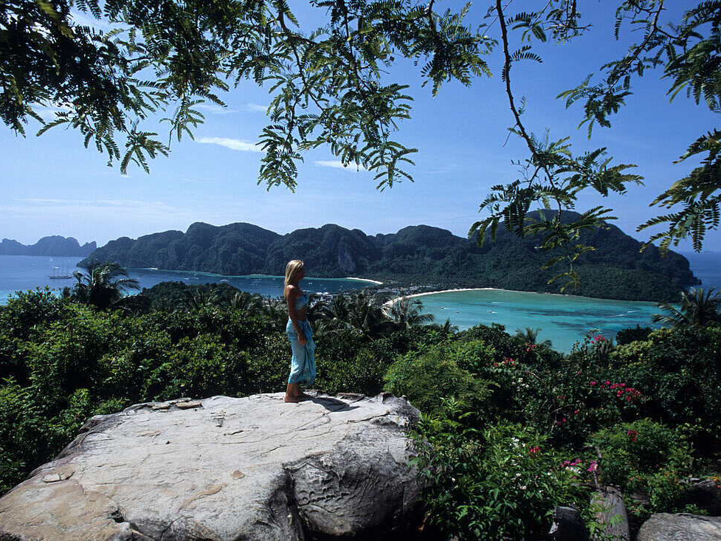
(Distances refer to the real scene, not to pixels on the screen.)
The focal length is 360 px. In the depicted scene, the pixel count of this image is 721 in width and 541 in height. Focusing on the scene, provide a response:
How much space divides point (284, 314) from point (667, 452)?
66.5 ft

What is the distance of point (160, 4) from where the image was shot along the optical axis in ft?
6.64

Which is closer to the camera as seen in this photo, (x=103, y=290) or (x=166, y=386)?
(x=166, y=386)

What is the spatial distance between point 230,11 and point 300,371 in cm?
431

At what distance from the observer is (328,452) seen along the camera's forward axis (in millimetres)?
3857

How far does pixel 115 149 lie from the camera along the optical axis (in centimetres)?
236

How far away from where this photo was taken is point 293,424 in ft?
15.3

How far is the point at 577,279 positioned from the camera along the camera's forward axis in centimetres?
138

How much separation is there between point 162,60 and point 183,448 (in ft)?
12.3

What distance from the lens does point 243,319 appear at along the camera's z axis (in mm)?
10197

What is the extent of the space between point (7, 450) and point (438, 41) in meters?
6.32

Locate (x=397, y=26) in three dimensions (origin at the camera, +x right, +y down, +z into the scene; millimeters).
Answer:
(236, -1565, 2317)

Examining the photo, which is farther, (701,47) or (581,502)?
(581,502)

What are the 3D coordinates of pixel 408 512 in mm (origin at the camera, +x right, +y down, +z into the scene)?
(454, 2295, 3423)

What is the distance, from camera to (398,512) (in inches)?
134

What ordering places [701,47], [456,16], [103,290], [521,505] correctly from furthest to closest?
[103,290], [521,505], [456,16], [701,47]

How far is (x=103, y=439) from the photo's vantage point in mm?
4138

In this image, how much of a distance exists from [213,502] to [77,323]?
4757mm

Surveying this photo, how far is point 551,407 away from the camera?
767 cm

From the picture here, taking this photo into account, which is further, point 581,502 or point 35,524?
point 581,502

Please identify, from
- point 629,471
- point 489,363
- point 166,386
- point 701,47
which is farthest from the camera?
point 489,363

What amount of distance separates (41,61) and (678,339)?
636 inches

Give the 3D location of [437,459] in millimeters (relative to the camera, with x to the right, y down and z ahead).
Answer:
(701, 1728, 3302)
